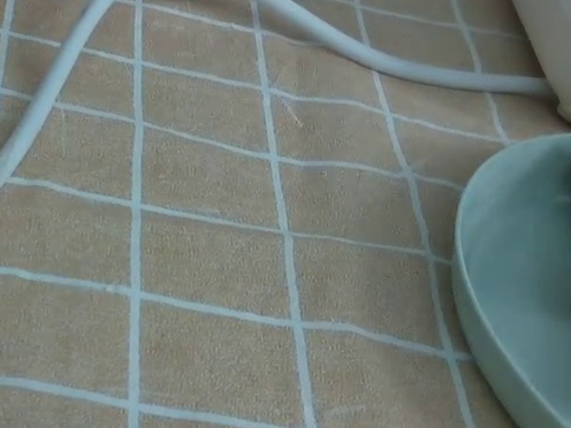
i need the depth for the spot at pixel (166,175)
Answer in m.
About 0.324 meters from the camera.
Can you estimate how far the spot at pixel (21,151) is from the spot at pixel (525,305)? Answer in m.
It's about 0.158 meters.
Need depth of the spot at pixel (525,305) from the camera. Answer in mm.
I'd say 329 millimeters.
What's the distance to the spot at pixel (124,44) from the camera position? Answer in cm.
About 36.9 centimeters.
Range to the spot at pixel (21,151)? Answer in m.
Maybe 0.299 meters.
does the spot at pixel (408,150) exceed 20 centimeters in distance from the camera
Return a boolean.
True
